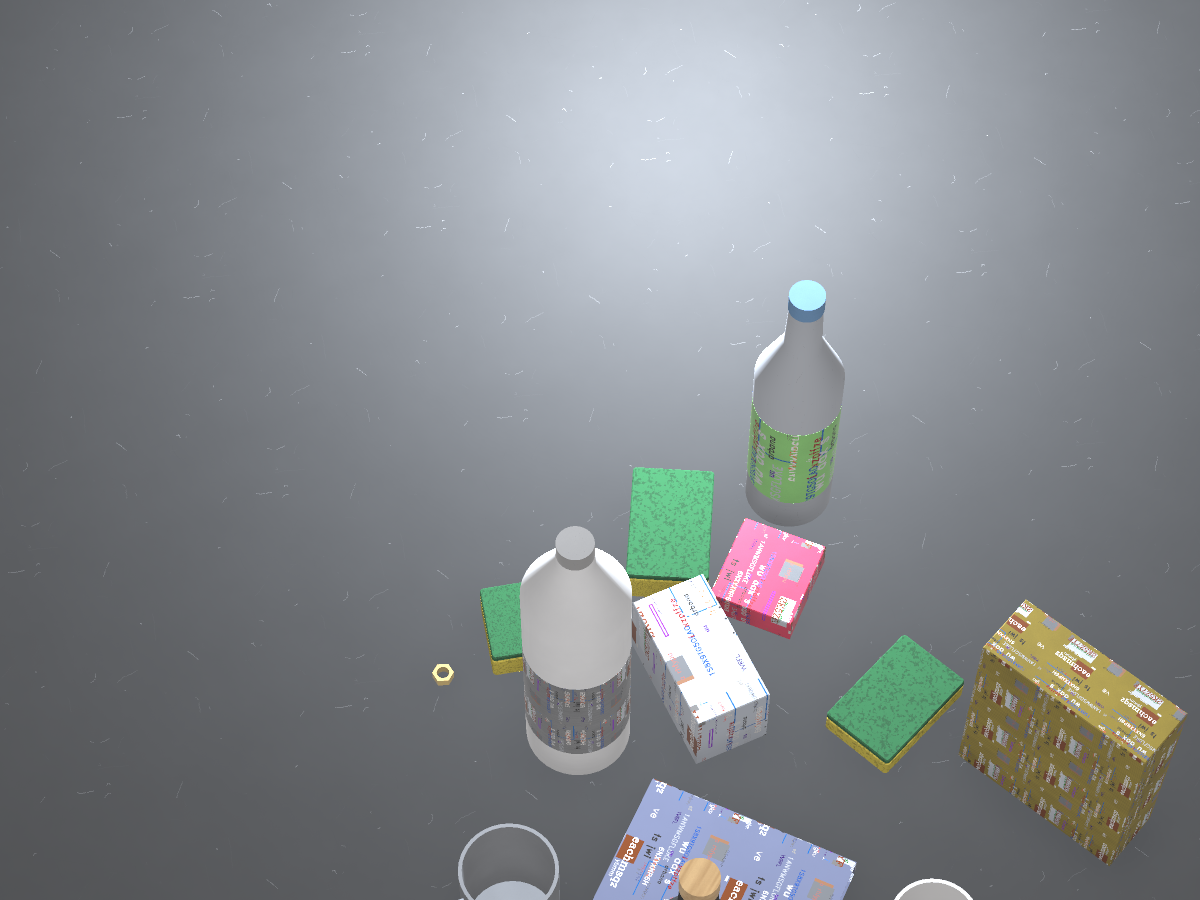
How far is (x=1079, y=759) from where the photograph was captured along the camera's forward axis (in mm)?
2360

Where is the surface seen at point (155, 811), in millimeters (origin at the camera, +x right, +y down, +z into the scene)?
(-371, 301, 2481)

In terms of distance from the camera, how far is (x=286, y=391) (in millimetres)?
2702

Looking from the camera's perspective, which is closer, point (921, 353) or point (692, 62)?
point (921, 353)

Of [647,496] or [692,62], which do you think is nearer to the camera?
[647,496]

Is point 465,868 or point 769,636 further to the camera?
point 769,636

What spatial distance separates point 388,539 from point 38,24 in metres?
0.693

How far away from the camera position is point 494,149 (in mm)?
2849

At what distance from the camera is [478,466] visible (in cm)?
265.9

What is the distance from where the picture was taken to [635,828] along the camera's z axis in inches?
96.43

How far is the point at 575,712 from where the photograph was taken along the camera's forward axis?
2.400 meters

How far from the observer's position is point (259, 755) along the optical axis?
8.228ft

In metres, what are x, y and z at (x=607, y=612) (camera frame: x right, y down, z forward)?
(0.006, 0.125, 2.297)

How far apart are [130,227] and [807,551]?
0.723m

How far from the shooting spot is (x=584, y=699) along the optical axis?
2382mm

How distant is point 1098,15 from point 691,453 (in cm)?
65.4

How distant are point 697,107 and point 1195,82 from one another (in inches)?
19.11
